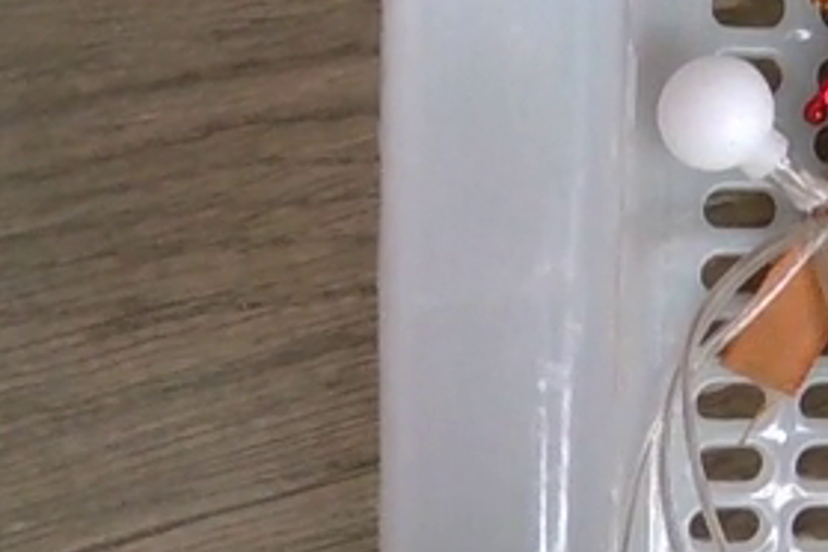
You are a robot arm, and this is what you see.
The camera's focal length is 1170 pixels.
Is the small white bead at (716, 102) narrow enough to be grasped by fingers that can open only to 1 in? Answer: yes
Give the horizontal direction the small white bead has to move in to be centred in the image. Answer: left
